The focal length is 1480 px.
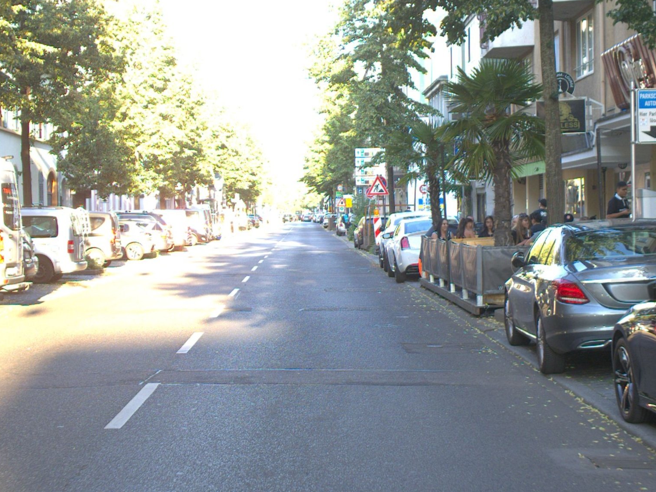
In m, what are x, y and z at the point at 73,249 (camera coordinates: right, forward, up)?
(-6.13, 35.53, -0.09)

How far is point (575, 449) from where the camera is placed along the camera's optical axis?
10.2 m

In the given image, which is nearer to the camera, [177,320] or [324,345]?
[324,345]

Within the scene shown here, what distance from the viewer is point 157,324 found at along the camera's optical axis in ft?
71.0

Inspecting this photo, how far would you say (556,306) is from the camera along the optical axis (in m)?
13.8

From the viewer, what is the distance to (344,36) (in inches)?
2274

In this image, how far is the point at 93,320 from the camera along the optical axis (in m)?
22.9

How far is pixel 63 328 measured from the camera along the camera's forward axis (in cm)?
2101

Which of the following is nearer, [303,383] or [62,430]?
[62,430]

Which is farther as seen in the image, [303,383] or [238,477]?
[303,383]

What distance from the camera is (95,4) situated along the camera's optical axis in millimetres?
41443

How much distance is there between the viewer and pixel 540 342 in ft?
56.2

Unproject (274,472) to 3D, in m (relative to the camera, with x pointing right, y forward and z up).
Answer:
(-0.33, 9.08, -1.38)

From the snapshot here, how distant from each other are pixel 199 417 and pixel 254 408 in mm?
793

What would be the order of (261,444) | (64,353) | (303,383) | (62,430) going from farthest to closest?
(64,353)
(303,383)
(62,430)
(261,444)

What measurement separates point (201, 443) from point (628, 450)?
9.59 ft

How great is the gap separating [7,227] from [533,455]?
1648cm

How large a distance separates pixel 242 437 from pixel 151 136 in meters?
57.9

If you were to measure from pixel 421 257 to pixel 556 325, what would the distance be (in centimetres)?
1973

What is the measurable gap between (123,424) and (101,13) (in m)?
28.8

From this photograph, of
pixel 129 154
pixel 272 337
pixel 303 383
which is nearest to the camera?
pixel 303 383

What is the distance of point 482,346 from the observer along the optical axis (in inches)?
705

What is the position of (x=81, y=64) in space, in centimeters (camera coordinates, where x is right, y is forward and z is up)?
(-685, 4101, 500)
